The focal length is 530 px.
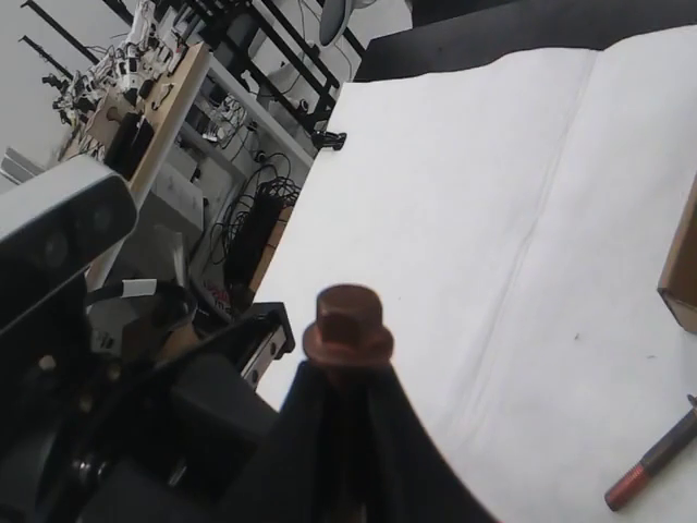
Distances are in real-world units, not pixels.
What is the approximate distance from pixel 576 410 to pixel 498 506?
0.267 ft

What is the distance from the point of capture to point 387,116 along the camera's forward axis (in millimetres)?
681

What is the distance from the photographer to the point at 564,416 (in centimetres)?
36.3

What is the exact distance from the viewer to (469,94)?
58.9 cm

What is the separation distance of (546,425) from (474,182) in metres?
0.239

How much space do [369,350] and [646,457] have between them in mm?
268

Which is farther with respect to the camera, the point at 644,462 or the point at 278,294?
the point at 278,294

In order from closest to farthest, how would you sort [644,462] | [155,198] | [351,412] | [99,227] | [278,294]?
1. [351,412]
2. [99,227]
3. [644,462]
4. [278,294]
5. [155,198]

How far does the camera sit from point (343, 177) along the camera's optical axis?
686 millimetres

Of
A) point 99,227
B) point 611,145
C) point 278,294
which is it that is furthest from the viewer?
point 278,294

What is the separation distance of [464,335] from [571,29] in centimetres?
31.9

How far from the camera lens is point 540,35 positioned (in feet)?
1.852

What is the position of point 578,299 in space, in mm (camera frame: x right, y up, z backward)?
(162, -43, -396)

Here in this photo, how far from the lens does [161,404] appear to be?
0.184 metres

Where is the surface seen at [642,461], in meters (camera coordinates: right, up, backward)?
(0.162, -0.125, -0.309)

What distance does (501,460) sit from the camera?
378mm

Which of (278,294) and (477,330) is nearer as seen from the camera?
(477,330)

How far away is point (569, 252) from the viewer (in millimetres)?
419

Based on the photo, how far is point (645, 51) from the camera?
454 mm

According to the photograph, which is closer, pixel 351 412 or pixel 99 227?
pixel 351 412

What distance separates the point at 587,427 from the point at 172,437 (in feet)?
0.892

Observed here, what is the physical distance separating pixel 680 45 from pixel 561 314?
9.23 inches

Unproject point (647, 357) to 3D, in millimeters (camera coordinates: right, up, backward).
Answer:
(183, -74, -343)
